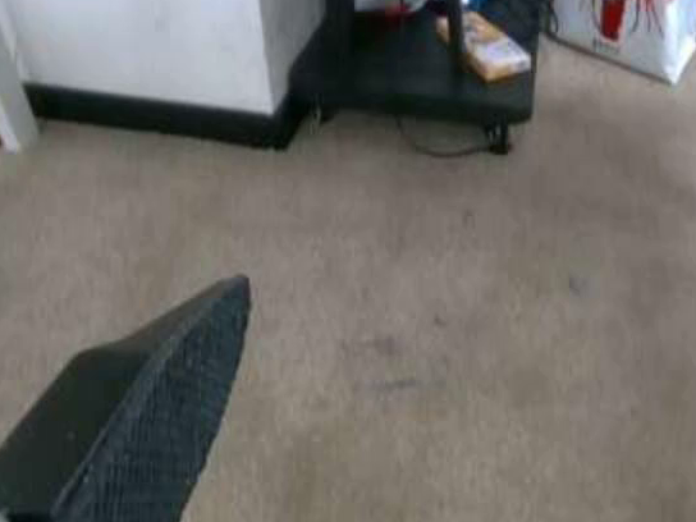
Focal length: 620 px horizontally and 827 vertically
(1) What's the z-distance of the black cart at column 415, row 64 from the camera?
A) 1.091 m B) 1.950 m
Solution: A
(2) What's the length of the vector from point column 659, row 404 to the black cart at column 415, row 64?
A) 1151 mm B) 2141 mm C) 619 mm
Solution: C
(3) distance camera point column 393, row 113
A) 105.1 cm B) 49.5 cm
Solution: A
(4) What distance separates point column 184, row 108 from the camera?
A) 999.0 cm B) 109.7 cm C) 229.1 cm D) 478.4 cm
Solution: B
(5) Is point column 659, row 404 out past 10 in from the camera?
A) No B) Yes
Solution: B
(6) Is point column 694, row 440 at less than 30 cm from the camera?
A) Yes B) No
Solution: B
